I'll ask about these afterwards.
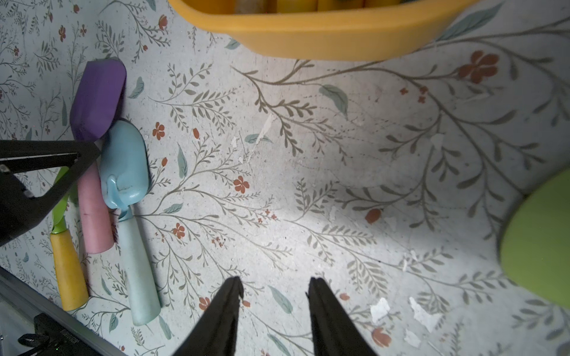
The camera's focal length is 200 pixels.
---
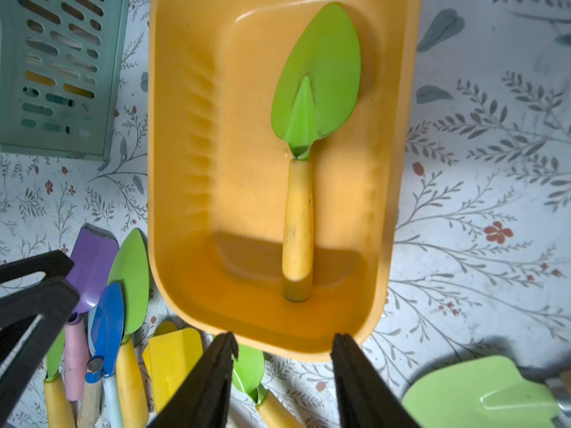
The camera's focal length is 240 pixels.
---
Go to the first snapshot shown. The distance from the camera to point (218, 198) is 18.3 cm.
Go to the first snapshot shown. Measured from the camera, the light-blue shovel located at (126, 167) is 20.6 cm away.
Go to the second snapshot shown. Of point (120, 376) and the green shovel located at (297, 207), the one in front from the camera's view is the green shovel located at (297, 207).
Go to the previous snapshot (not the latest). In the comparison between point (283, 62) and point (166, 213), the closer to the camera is point (283, 62).
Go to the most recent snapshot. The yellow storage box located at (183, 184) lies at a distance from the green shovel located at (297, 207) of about 9.6 cm.
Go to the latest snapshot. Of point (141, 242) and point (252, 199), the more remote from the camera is point (141, 242).
